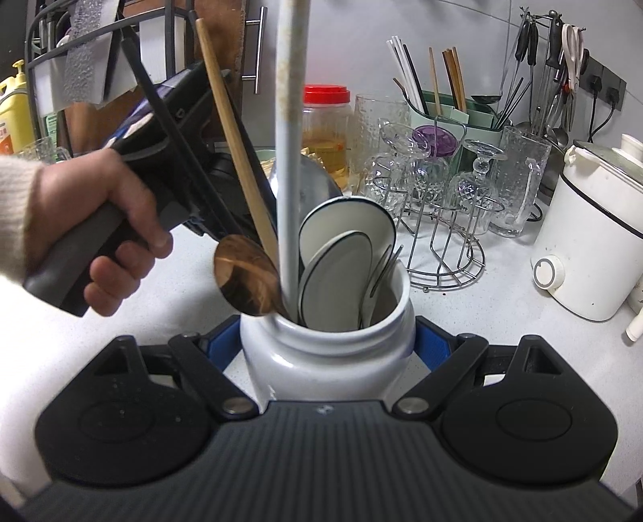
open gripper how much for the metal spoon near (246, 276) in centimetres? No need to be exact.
2 cm
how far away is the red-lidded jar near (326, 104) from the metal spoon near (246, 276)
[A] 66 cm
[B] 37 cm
[B] 37 cm
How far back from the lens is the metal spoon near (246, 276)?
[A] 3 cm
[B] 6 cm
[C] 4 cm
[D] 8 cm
[D] 8 cm
